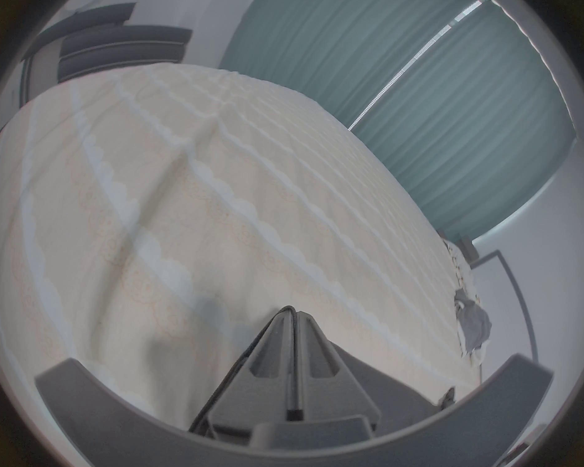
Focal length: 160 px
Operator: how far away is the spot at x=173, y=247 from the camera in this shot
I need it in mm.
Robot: I'd estimate 89 mm.
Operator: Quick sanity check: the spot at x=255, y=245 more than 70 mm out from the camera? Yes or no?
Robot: Yes.
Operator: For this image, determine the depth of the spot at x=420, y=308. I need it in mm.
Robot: About 235 mm from the camera.
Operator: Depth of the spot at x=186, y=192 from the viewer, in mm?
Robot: It's about 112 mm away.
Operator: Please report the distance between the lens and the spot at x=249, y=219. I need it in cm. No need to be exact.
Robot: Estimated at 13 cm.
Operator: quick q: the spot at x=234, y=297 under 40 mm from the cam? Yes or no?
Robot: No.
